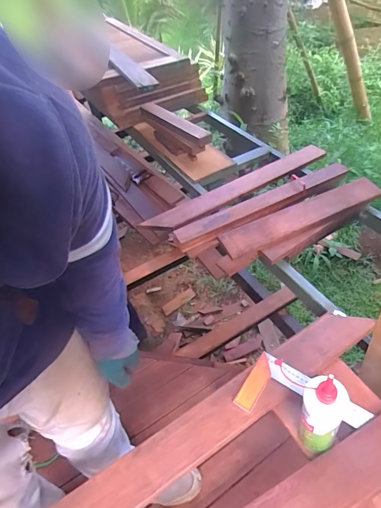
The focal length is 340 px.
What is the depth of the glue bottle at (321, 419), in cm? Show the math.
Edges: (328, 374), (320, 453)
Actual size ~ 12.8 cm
Size in pixels = sqrt((328 - 320)**2 + (453 - 374)**2) = 79 px
Distance = focal length * actual size / size in pixels = 340 * 12.8 / 79 = 55.1 cm
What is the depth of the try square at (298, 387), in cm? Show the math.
Edges: (255, 364), (361, 425)
Actual size ~ 23.7 cm
Size in pixels = sqrt((361 - 255)**2 + (425 - 364)**2) = 122 px
Distance = focal length * actual size / size in pixels = 340 * 23.7 / 122 = 66.0 cm
